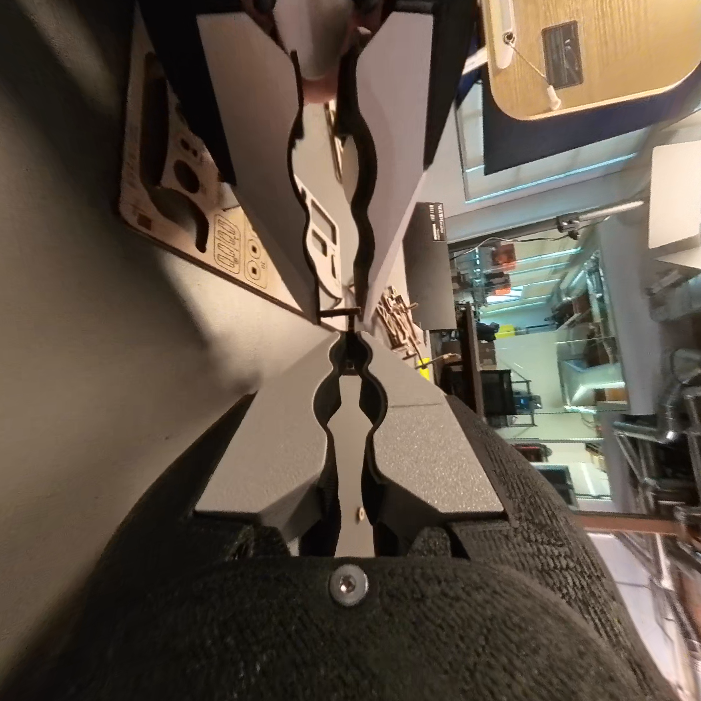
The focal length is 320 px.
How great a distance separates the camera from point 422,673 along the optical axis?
0.04m

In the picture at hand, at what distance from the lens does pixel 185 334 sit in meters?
0.12

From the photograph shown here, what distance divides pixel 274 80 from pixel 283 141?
15 mm

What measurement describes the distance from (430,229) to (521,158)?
1.85 metres

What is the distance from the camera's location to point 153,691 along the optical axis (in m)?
0.04

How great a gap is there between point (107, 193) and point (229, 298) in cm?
5.4

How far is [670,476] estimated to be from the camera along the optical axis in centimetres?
428.7

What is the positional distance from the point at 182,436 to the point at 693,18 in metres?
0.66

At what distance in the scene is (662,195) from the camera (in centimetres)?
60.7

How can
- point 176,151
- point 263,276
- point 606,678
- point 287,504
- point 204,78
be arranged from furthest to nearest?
point 263,276, point 176,151, point 204,78, point 287,504, point 606,678

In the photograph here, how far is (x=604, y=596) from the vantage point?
0.165 feet

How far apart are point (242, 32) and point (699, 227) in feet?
2.81

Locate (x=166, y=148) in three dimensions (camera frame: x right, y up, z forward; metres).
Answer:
(-0.069, 0.075, 0.124)

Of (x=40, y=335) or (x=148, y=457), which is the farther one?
(x=148, y=457)

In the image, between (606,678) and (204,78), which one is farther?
(204,78)

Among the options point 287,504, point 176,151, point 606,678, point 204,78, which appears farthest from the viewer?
point 176,151

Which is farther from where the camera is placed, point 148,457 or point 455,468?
point 148,457

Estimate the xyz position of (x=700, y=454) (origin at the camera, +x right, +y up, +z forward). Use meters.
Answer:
(4.031, -1.201, 3.644)

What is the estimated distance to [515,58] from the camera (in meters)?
0.40

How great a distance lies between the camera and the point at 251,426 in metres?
0.08

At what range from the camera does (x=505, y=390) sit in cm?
305.7

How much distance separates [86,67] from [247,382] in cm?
11.6

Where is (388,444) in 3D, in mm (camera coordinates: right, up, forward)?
(9, -23, 79)
